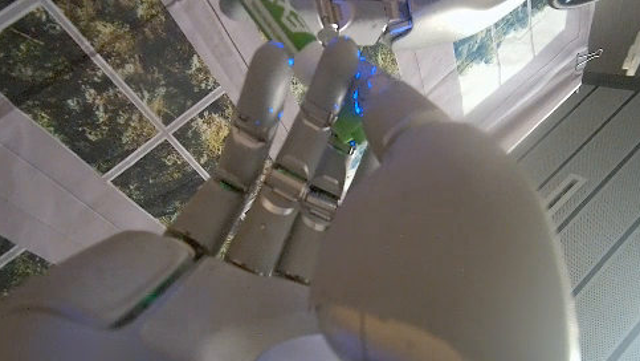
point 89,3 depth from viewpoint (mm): 413
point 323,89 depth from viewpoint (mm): 114
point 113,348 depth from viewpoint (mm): 49
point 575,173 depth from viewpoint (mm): 1510
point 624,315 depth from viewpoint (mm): 1025
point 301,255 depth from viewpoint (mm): 114
